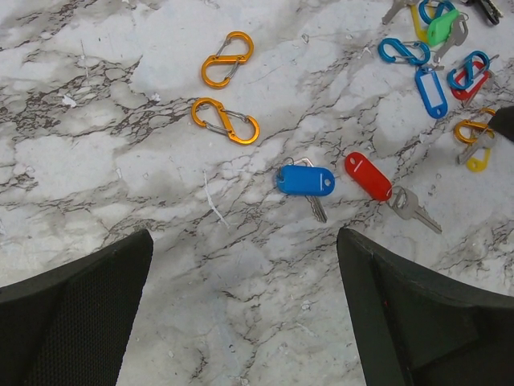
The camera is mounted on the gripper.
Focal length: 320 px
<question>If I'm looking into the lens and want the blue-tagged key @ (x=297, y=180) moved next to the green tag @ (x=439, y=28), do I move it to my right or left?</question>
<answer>left</answer>
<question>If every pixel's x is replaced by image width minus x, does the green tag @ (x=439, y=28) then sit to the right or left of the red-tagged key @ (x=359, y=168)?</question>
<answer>left</answer>
